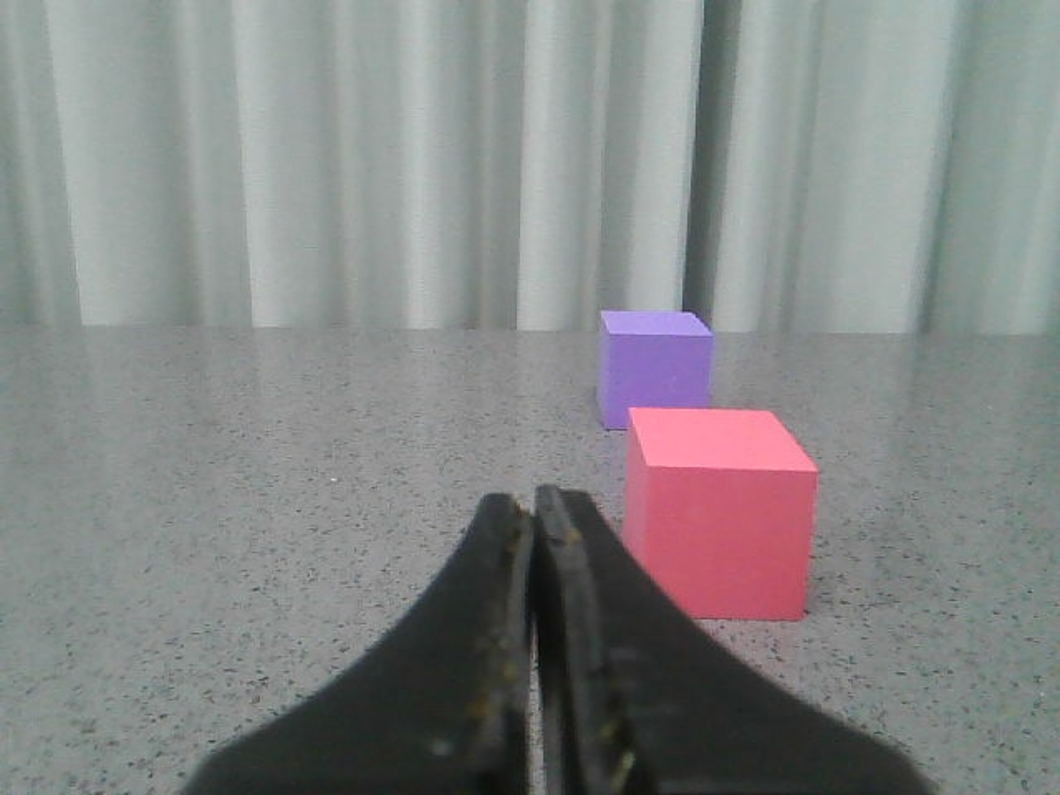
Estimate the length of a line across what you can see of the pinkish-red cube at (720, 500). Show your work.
Real size: about 8.3 cm
Edge pixels: (714, 617), (725, 409)
Size in the image = sqrt((725 - 714)^2 + (617 - 409)^2) = 208 px
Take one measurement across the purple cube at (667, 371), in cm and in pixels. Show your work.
Real size: about 6.4 cm
Edge pixels: (600, 371), (711, 371)
Size in the image = 711 - 600 = 111 px
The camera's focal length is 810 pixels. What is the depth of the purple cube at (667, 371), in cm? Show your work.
Distance = focal length * real size / size in the image = 810 * 6.4 / 111 = 46.7 cm
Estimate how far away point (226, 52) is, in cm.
65.6
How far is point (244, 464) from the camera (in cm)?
42.7
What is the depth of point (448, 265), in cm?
70.0
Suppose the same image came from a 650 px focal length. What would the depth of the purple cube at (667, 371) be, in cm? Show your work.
Distance = focal length * real size / size in the image = 650 * 6.4 / 111 = 37.5 cm
